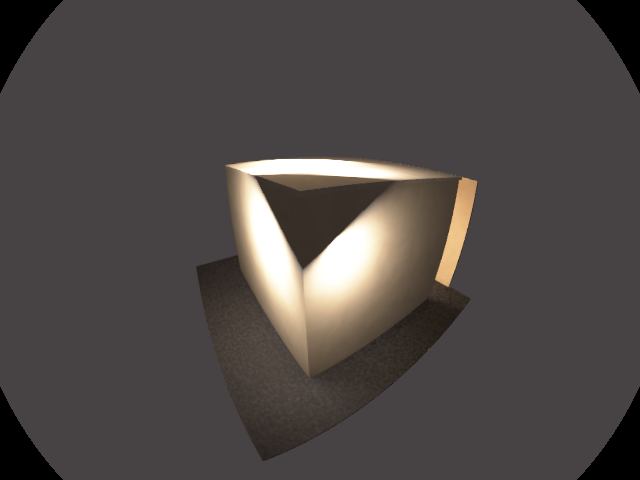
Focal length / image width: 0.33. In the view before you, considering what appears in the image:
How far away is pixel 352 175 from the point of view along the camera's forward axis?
217.1 centimetres

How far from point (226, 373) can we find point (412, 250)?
3.293 metres

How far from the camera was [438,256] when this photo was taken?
3524 millimetres

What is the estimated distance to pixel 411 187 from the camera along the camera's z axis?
2.217m

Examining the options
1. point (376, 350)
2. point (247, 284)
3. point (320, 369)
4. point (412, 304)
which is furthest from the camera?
point (247, 284)

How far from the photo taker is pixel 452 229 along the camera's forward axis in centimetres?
403.5

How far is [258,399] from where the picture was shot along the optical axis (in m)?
2.231

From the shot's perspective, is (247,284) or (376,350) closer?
(376,350)

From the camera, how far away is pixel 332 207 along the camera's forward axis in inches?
66.27

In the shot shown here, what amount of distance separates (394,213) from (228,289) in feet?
12.722

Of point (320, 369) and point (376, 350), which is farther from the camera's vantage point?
point (376, 350)

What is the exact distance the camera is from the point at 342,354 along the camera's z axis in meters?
2.810

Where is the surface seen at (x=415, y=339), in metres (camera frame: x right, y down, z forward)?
(1.662, 1.731, 3.153)

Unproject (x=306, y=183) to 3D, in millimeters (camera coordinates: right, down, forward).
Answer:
(-113, -471, 1723)

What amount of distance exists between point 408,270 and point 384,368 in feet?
5.080

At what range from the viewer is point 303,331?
218.0 centimetres

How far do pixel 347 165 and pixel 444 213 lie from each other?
5.777 ft

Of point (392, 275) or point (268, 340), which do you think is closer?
point (392, 275)

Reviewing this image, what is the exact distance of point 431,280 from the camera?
3.781 metres

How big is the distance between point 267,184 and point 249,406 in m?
2.808

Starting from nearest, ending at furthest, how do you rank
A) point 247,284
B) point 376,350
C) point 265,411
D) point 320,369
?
point 265,411
point 320,369
point 376,350
point 247,284

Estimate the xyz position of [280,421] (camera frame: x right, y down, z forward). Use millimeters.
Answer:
(-501, 2302, 1963)

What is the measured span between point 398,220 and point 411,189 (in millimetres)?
395
